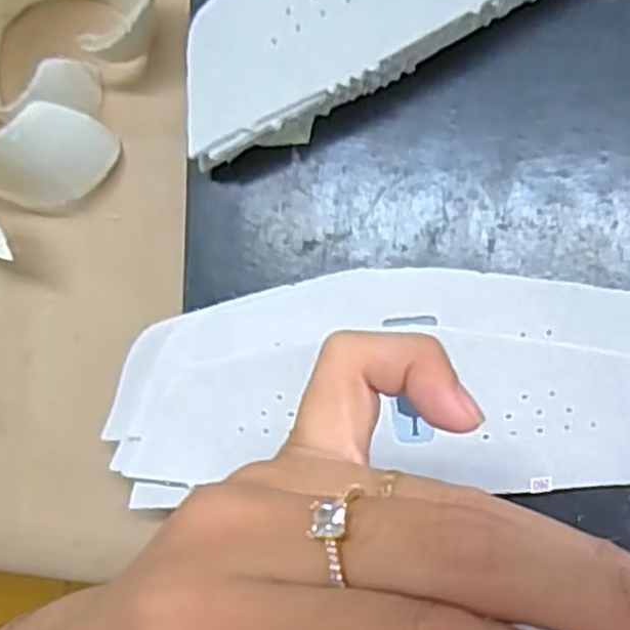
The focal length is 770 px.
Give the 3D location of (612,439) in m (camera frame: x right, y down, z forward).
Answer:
(0.100, 0.042, 0.245)

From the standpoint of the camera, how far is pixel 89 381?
0.327 metres

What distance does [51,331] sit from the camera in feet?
1.092

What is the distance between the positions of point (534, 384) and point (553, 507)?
4.7 cm

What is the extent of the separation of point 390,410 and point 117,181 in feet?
0.499

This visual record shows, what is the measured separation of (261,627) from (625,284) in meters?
0.198

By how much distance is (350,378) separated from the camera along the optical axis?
16.0 centimetres

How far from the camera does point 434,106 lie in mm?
286

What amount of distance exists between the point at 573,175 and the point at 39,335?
21.8 cm

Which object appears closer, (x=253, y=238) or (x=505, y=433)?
(x=505, y=433)

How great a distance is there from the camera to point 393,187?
285mm

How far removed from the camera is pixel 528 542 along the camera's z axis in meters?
0.115

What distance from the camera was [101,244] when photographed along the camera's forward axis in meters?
0.334

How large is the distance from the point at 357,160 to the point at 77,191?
0.111m

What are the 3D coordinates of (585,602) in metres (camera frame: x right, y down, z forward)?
(0.043, 0.045, 0.112)

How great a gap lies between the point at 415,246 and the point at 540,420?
0.077 m

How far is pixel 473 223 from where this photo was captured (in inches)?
10.91

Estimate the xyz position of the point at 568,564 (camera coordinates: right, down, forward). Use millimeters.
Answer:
(40, 40, 113)

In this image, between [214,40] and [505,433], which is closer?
[505,433]

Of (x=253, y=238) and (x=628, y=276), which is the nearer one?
(x=628, y=276)

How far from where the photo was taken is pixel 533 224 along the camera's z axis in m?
0.272
